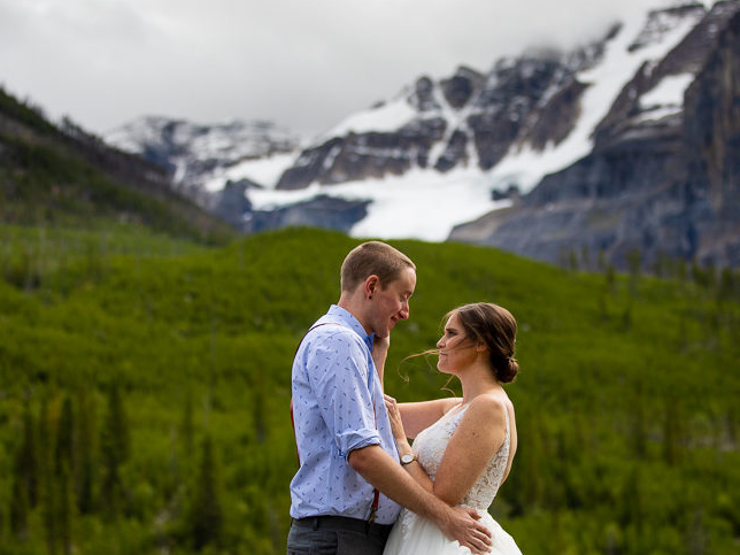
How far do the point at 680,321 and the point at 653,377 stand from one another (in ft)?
57.9

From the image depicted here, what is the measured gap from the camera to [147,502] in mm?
37067

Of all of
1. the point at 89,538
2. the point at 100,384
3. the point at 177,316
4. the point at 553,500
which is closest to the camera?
the point at 89,538

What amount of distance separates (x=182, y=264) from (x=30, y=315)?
21.4 m

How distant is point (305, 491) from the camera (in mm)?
3563

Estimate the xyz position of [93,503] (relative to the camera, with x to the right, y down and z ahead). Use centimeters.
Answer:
(-1290, 1058, 3646)

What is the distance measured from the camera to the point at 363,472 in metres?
3.32

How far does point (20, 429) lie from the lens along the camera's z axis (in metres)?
41.4

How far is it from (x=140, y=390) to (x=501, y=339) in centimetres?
5105

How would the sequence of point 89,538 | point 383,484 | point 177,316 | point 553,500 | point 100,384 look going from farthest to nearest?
point 177,316 > point 100,384 > point 553,500 > point 89,538 > point 383,484

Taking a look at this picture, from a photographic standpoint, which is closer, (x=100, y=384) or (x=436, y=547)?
(x=436, y=547)

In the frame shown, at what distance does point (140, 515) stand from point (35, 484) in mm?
4927

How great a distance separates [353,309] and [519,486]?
41.2 meters

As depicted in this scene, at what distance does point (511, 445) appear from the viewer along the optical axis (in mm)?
3861

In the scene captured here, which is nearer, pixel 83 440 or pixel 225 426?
pixel 83 440

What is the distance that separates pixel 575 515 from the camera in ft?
132

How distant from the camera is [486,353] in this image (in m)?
3.95

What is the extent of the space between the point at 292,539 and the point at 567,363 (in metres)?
65.2

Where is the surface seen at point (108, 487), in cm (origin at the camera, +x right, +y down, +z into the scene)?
(-1259, 1014, 3762)

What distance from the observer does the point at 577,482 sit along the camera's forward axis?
139ft

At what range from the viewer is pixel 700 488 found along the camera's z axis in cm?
4349

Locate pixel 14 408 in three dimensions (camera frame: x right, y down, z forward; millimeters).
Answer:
(-19790, 7307, 43662)

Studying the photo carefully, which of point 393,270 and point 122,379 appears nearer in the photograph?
point 393,270
